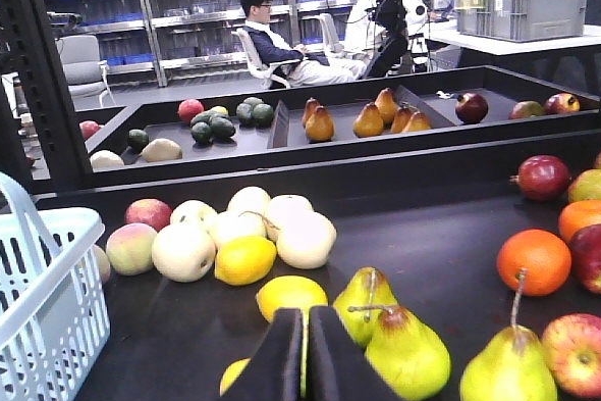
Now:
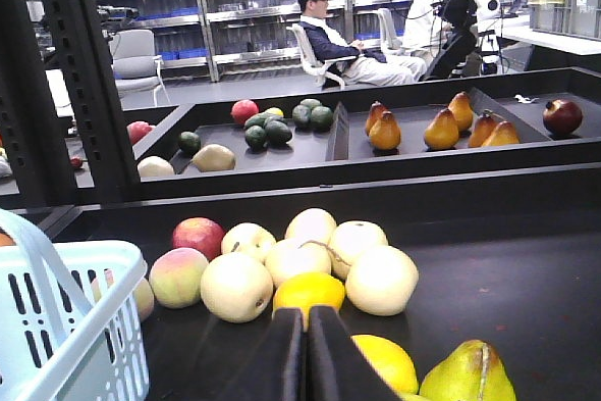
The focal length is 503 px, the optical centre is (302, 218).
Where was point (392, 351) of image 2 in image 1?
[309, 285]
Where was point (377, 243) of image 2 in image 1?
[303, 210]
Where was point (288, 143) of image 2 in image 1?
[232, 137]
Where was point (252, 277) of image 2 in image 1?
[196, 243]
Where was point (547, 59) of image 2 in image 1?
[473, 60]
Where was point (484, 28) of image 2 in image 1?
[413, 31]
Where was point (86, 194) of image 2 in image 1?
[41, 185]
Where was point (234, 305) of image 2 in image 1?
[182, 266]
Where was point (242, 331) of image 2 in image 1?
[191, 288]
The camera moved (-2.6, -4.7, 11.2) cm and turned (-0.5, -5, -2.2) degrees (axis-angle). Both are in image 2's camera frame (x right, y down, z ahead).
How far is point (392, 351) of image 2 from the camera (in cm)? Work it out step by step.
In image 1: (309, 285)
Lens distortion: small
Corrected for the turn = (309, 285) rotated by (0.5, 5, 2.2) degrees = (351, 282)
Parallax in y = 282 - 351 = -69 px
Pixels from centre = 282 - 218 = 64 px
Depth = (focal length · move down - pixels from centre · move ahead) / parallax = (503 · (-4.7) - 64 · 11.2) / (-69) = (-2364.1 - 716.8) / (-69) = -3080.9 / (-69) = 44.7 cm
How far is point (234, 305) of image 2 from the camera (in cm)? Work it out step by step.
In image 1: (182, 266)
Lens distortion: small
Corrected for the turn = (182, 266) rotated by (0.5, 5, 2.2) degrees = (226, 257)
Parallax in y = 257 - 305 = -48 px
Pixels from centre = 257 - 218 = 39 px
Depth = (focal length · move down - pixels from centre · move ahead) / parallax = (503 · (-4.7) - 39 · 11.2) / (-48) = (-2364.1 - 436.8) / (-48) = -2800.9 / (-48) = 58.4 cm
